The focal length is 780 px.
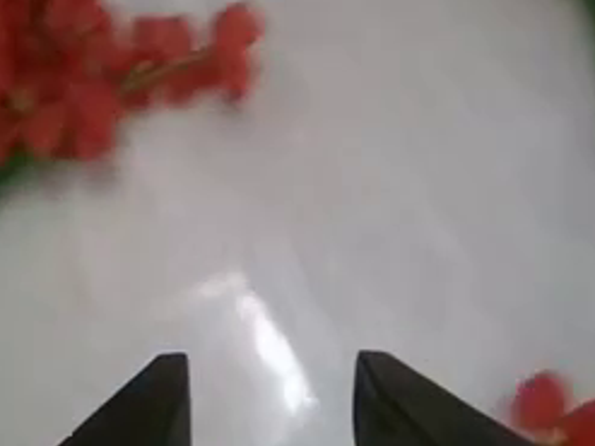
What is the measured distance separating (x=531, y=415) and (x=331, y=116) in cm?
12.6

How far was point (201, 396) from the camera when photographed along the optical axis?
25.1cm

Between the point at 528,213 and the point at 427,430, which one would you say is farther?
the point at 528,213

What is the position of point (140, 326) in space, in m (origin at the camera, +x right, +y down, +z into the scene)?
(-0.053, 0.035, 0.256)

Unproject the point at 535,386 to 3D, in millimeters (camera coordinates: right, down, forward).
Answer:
(78, 55, 267)

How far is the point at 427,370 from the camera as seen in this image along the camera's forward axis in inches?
10.49

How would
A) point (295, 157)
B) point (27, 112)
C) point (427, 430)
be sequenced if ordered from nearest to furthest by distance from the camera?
point (427, 430) → point (27, 112) → point (295, 157)

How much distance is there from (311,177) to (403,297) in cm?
5.4

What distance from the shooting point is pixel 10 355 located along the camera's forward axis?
246 millimetres

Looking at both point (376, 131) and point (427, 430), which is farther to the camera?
point (376, 131)

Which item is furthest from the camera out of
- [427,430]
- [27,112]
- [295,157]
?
[295,157]

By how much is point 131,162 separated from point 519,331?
0.15 meters

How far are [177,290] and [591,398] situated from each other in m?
0.14

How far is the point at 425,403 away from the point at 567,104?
0.25 meters

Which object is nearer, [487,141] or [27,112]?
[27,112]

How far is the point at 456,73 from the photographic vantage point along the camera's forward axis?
31.2 cm

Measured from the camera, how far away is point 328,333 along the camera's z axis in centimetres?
26.6

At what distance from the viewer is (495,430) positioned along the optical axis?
82 millimetres

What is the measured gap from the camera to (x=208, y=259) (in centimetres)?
26.9

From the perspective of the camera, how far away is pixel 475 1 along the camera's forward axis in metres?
0.33

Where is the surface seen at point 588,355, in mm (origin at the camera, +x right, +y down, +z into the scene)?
(98, 46, 277)

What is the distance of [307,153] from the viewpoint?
0.29m

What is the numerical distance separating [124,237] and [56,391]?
58mm
